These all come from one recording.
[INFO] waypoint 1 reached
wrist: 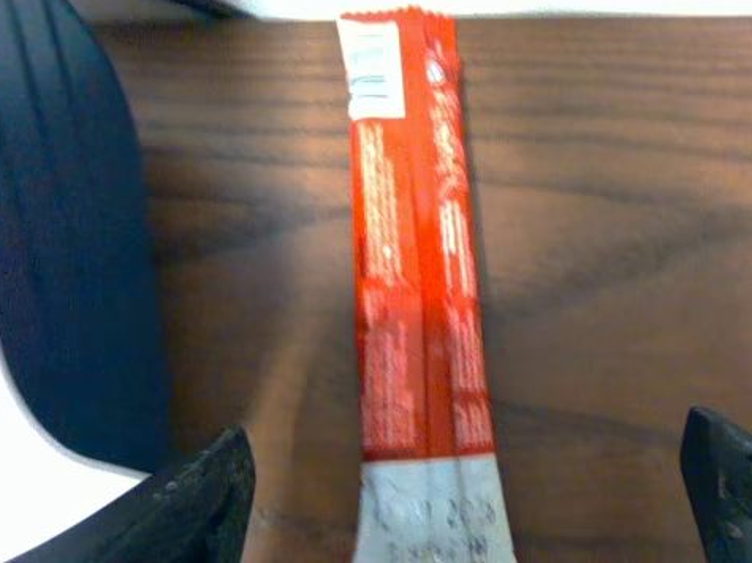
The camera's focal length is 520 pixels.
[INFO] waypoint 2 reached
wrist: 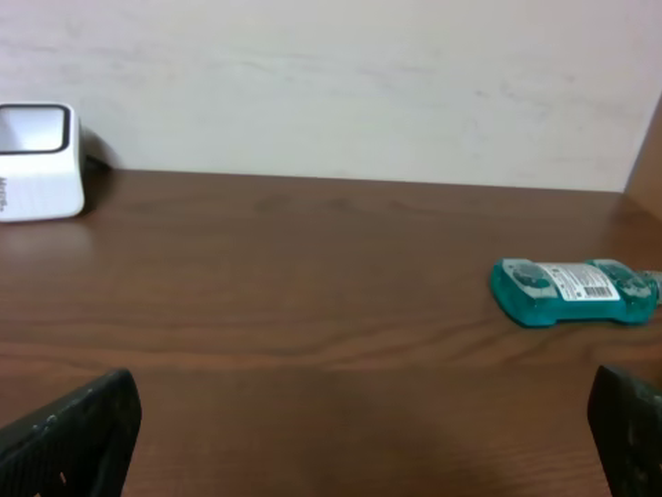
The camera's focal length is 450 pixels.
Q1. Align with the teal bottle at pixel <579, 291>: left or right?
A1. right

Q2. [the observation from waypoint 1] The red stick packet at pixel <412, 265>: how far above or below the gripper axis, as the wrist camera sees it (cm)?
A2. up: 2.3 centimeters

